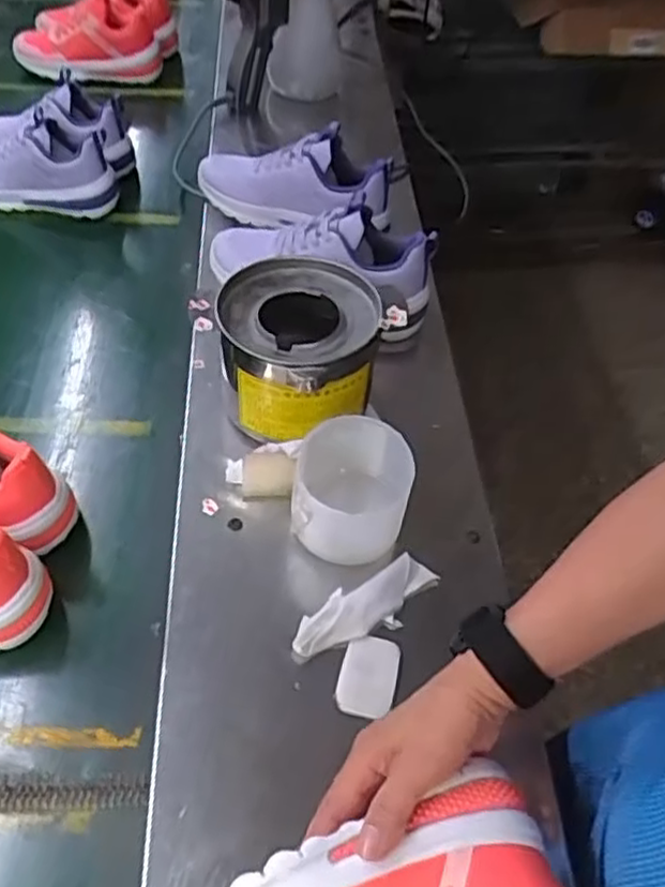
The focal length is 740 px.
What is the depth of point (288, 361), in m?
0.61
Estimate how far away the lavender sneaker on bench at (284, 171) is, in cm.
85.0
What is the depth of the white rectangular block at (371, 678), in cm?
53.8
